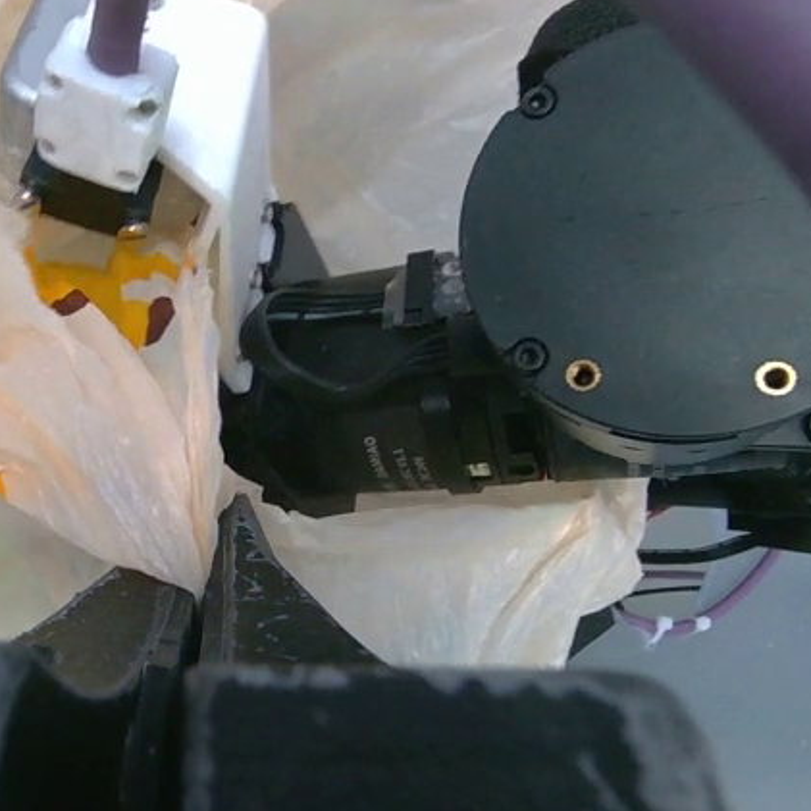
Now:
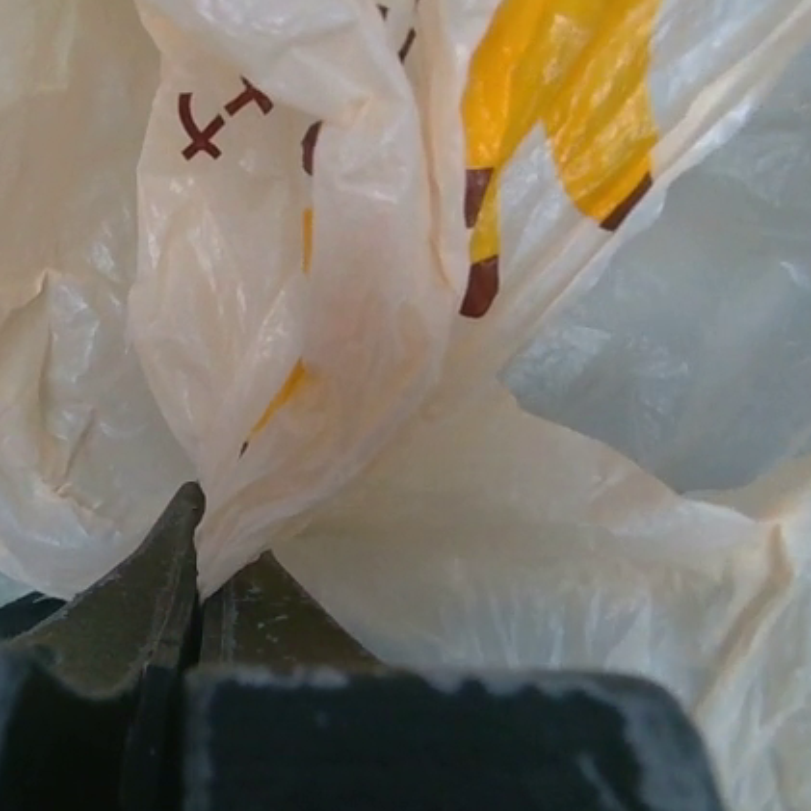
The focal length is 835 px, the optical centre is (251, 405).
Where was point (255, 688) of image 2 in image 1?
on the gripper
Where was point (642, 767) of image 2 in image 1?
on the gripper
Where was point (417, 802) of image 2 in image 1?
on the gripper
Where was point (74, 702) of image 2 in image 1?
on the gripper
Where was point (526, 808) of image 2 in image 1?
on the gripper
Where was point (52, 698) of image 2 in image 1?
on the gripper
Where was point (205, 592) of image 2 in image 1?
on the gripper
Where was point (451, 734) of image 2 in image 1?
on the gripper
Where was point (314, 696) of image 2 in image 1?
on the gripper
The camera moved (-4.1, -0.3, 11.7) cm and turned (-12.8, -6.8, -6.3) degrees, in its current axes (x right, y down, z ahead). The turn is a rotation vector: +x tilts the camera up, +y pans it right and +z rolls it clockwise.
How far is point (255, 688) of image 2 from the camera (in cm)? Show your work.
Match in image 1: it moves with the camera, so can't triangulate
Depth ≈ 3.3 cm
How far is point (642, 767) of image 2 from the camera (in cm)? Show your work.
Match in image 1: it moves with the camera, so can't triangulate
Depth ≈ 3.1 cm
